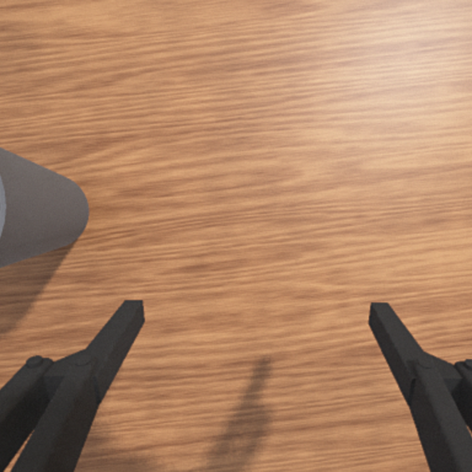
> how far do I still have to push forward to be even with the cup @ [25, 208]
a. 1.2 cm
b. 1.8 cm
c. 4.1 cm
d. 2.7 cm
c.
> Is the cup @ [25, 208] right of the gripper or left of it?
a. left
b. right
a.
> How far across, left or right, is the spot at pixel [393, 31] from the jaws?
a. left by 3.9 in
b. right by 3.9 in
b.
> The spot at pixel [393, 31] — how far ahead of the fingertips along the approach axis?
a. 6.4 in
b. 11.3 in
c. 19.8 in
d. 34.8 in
a.
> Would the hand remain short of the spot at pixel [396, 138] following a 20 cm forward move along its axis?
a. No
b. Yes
a.
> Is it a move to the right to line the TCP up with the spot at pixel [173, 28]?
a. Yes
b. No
b.
